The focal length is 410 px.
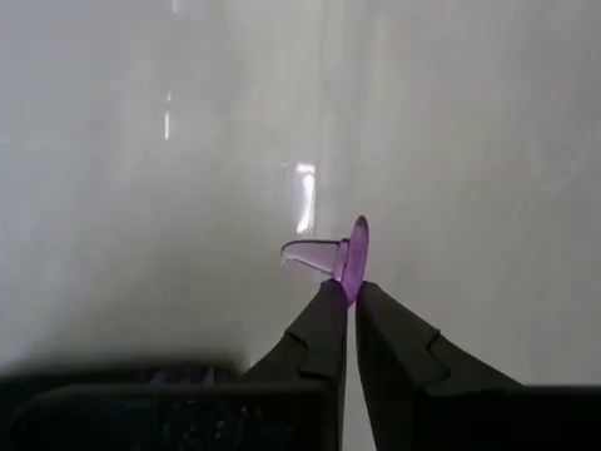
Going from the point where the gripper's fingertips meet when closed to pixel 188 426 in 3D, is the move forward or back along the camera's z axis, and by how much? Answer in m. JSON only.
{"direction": "back", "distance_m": 0.073}

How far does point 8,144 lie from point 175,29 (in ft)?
0.267

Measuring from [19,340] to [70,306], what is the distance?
2.3 centimetres

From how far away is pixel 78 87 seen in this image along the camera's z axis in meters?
0.166

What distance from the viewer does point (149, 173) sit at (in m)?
0.170

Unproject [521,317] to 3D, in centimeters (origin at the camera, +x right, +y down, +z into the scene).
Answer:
(10.8, 4.5, 19.3)

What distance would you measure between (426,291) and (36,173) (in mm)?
173

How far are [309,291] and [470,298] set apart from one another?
0.254 feet

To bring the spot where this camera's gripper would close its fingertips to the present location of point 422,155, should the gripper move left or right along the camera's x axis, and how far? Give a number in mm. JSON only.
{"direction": "right", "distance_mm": 43}

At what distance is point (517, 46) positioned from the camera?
192 millimetres

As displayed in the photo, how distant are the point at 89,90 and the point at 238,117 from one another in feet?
0.198

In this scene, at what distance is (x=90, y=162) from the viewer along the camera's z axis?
0.167 metres

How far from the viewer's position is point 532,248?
19.4 centimetres

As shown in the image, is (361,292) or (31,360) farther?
(31,360)

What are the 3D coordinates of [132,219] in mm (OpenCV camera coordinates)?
(-69, -2, 169)

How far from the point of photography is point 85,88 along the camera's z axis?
16.7 centimetres

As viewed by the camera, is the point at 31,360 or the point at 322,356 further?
the point at 31,360

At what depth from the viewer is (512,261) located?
0.192 m

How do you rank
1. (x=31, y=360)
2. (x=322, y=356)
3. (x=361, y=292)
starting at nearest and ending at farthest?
(x=322, y=356)
(x=361, y=292)
(x=31, y=360)

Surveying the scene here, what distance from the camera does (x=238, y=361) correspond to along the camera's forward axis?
0.575 feet

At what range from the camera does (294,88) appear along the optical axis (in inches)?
7.00

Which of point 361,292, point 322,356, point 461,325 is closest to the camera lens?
point 322,356

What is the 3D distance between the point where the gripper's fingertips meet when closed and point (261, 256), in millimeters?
75

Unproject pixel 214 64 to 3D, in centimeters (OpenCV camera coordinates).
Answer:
(-3.6, -6.8, 17.3)

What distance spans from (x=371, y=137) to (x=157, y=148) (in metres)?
0.093

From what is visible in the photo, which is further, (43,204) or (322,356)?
(43,204)

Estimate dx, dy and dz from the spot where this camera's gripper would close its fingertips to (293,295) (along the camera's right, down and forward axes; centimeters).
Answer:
(-1.7, 1.0, 7.0)
